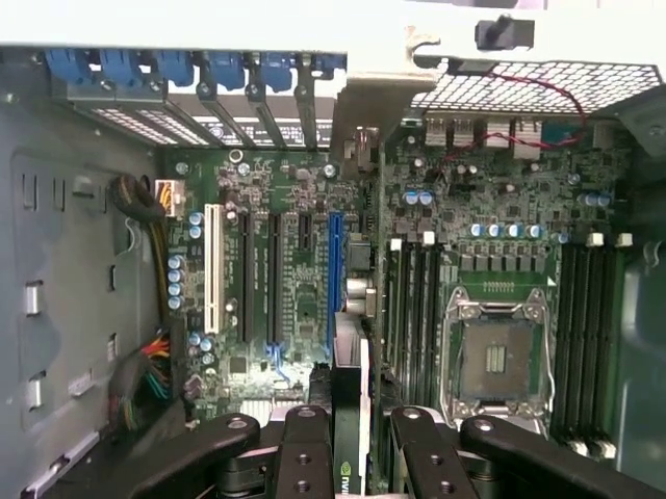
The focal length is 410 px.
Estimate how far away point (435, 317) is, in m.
0.285
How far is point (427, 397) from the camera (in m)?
0.290
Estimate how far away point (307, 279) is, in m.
0.284
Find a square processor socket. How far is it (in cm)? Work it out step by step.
Location: (495, 352)
Edge pixels: (494, 399), (498, 320)
Span in pixels = sqrt((498 - 494)^2 + (399 - 320)^2) = 79 px
True span ≈ 5.7 cm
Distance = focal length * true span / span in pixels = 410 * 5.7 / 79 = 29.6 cm
